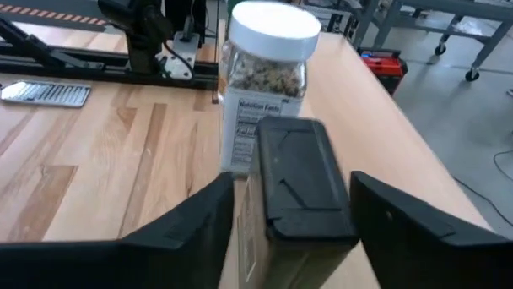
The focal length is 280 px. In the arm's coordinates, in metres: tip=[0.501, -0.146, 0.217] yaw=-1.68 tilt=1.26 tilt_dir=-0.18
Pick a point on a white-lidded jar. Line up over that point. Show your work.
White-lidded jar: pixel (262, 78)
Going straight down, the gripper lands at: (295, 184)
Gap right in the picture: about -0.017 m
Gap up in the picture: about 0.052 m
Picture right, in the arm's axes = (cos(yaw), sin(yaw)) = (cos(-1.68), sin(-1.68)) = (-0.109, -0.994)
Picture up, in the arm's axes = (-sin(yaw), cos(yaw)) = (0.994, -0.109)
Move = gap right * picture right + gap up * picture up = -0.017 * (-0.109, -0.994) + 0.052 * (0.994, -0.109) = (0.054, 0.011) m
New position = tip + move = (0.501, -0.146) + (0.054, 0.011) = (0.555, -0.135) m
Length of the move = sqrt(0.054^2 + 0.011^2) = 0.055 m
Lined up to begin with (within 0.02 m)? 0.055 >= 0.02, so no
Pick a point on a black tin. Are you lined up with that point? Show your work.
Black tin: pixel (300, 183)
Going straight down, the gripper lands at: (295, 184)
Gap right in the picture: about -0.002 m
Gap up in the picture: about -0.010 m
Picture right, in the arm's axes = (cos(yaw), sin(yaw)) = (cos(-1.68), sin(-1.68)) = (-0.109, -0.994)
Picture up, in the arm's axes = (-sin(yaw), cos(yaw)) = (0.994, -0.109)
Move = gap right * picture right + gap up * picture up = -0.002 * (-0.109, -0.994) + (-0.010) * (0.994, -0.109) = (-0.010, 0.003) m
New position = tip + move = (0.501, -0.146) + (-0.010, 0.003) = (0.491, -0.143) m
Length of the move = sqrt((-0.010)^2 + 0.003^2) = 0.010 m
Lined up (within 0.02 m)? 0.010 < 0.02, so yes
